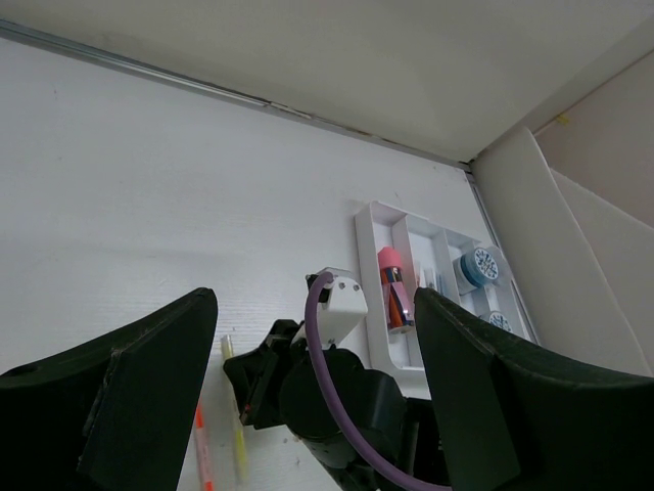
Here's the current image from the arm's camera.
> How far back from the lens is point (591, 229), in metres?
0.772 m
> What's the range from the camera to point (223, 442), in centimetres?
40.0 cm
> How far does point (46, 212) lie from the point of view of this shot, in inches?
15.9 in
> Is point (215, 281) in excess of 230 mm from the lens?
Yes
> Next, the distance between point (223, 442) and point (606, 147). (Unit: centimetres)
94.2 cm
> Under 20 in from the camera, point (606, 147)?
No
